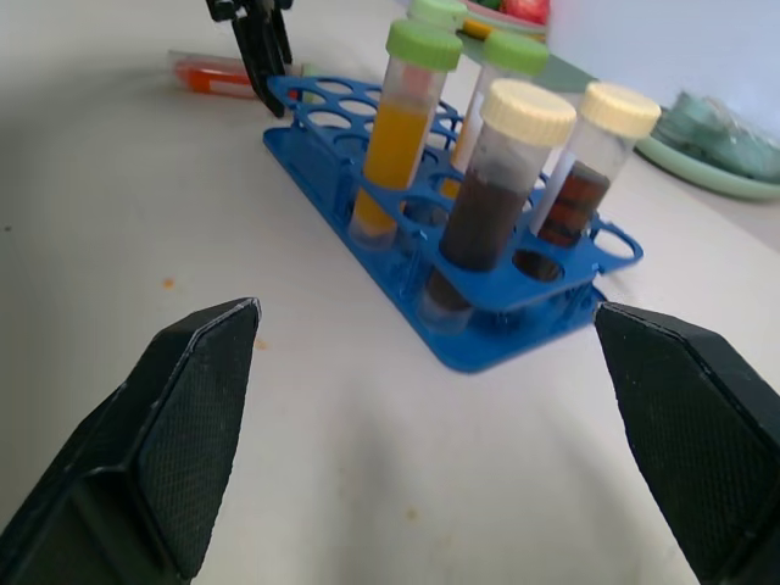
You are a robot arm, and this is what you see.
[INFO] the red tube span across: 30 mm
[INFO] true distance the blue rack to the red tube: 297 mm
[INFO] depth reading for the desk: 173 mm
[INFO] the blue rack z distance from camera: 252 mm
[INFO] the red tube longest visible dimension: 57 mm
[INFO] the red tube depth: 380 mm
